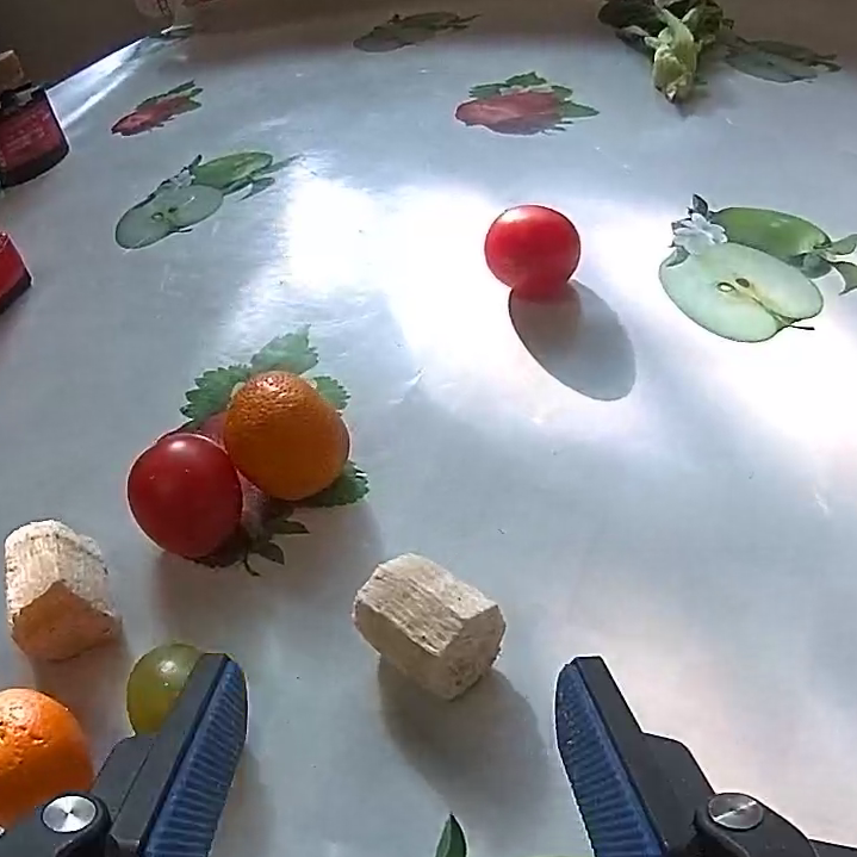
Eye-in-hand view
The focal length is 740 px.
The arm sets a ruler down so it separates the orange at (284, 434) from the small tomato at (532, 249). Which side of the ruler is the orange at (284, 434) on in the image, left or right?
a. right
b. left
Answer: b. left
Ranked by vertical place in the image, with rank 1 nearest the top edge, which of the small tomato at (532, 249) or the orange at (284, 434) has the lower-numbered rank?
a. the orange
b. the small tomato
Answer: b. the small tomato
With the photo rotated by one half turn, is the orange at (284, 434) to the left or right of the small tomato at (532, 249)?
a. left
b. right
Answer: b. right
